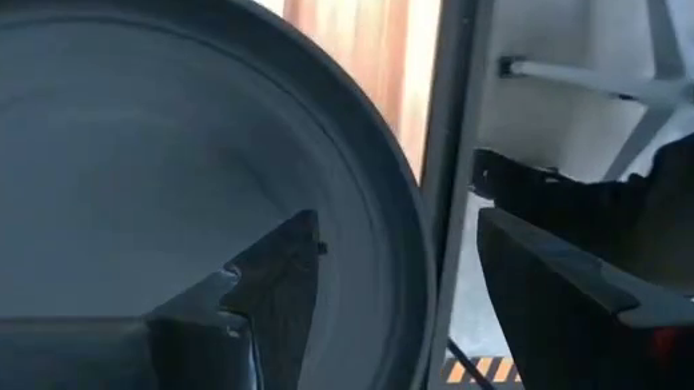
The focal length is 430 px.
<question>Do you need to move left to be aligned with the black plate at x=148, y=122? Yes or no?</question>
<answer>yes</answer>
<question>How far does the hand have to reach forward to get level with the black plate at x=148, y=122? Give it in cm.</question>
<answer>Looks like 2.9 centimetres.</answer>
